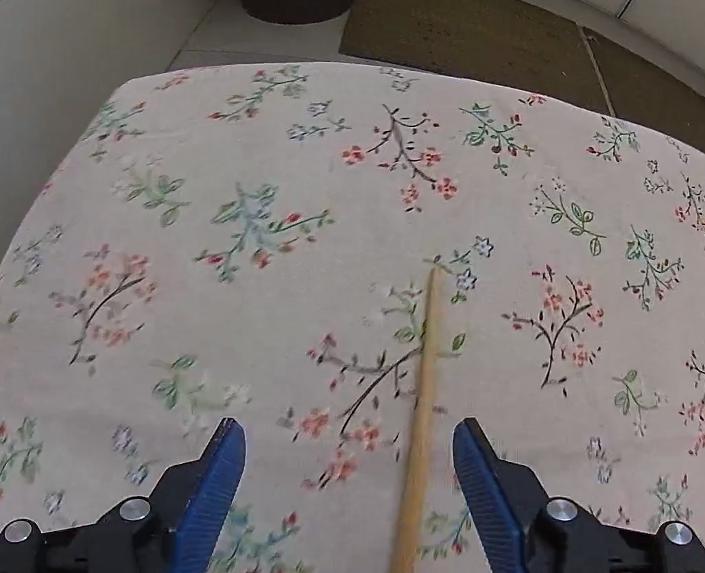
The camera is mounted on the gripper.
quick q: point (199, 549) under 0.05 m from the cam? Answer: no
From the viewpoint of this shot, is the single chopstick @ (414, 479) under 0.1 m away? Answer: no
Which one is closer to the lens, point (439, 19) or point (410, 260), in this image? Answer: Going with point (410, 260).
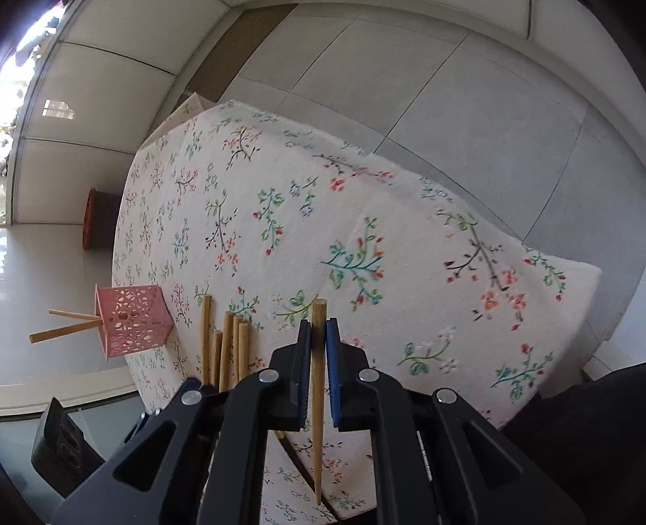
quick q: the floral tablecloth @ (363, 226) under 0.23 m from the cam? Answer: yes
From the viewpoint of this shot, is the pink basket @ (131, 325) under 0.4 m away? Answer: yes
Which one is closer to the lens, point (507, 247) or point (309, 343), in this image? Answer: Going with point (309, 343).
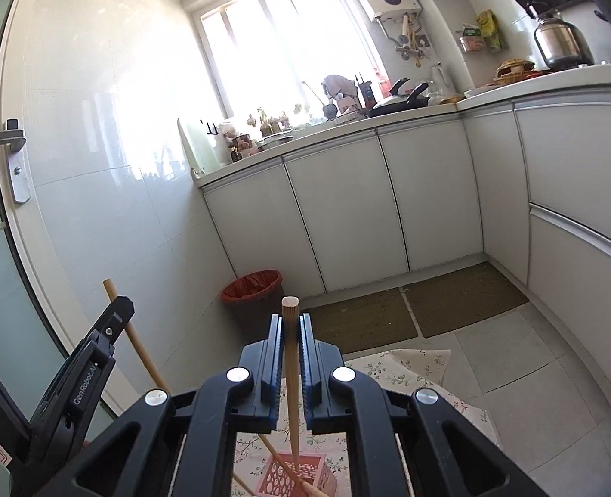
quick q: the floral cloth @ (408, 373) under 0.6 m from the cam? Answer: yes
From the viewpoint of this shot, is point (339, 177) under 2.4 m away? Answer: yes
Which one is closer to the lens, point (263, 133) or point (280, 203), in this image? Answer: Going with point (280, 203).
